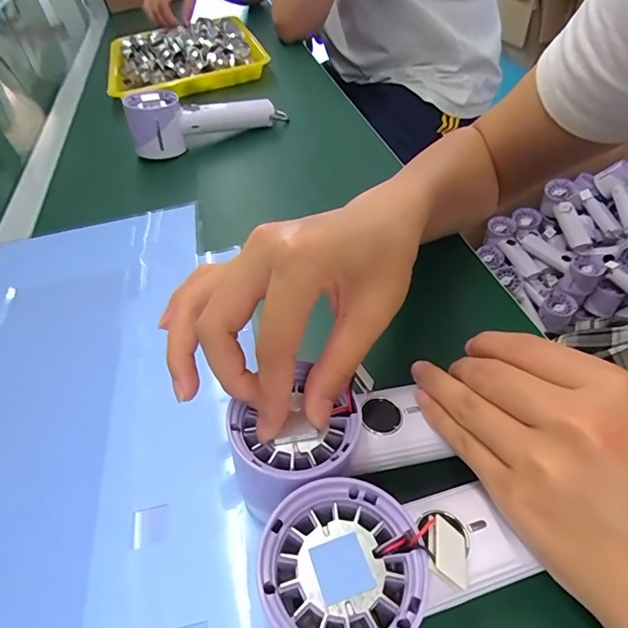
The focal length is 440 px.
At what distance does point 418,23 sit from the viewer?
84.9 centimetres

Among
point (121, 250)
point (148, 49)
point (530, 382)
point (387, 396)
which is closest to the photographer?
point (530, 382)

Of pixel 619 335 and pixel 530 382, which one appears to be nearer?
pixel 530 382

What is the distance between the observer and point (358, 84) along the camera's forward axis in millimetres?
977

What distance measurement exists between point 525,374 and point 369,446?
8.0 cm

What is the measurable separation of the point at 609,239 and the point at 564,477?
3.225 ft

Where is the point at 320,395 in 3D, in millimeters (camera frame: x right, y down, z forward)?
(3, 37, 202)

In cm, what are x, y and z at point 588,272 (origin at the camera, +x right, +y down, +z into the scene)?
(56.0, -8.5, 90.0)

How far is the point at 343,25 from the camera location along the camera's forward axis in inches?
35.45

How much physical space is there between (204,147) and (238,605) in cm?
50.0

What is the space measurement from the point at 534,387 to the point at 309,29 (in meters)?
0.85

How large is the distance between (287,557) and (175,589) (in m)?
0.09

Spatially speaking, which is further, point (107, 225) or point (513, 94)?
point (107, 225)

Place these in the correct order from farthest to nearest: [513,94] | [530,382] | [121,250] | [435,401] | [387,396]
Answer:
[121,250], [513,94], [387,396], [435,401], [530,382]

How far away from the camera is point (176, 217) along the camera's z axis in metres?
0.45

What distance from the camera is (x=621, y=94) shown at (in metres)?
0.25

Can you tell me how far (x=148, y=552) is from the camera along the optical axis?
0.759ft

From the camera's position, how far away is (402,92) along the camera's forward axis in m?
0.93

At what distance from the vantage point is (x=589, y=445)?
153mm

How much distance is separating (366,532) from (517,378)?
0.289 ft

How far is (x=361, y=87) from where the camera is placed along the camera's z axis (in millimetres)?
972

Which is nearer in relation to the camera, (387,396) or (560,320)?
(387,396)

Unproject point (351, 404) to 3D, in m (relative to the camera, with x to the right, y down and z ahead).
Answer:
(0.019, 0.045, 0.217)
